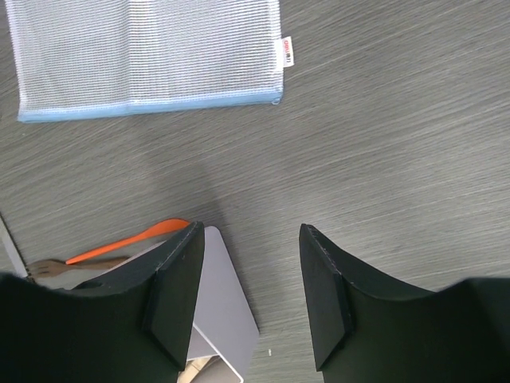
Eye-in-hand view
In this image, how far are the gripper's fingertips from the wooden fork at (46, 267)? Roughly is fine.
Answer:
Around 40 cm
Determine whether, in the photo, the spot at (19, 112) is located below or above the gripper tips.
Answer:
Above
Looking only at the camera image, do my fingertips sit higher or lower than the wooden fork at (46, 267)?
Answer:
Higher
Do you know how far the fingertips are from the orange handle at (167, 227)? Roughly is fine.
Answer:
Around 24 cm
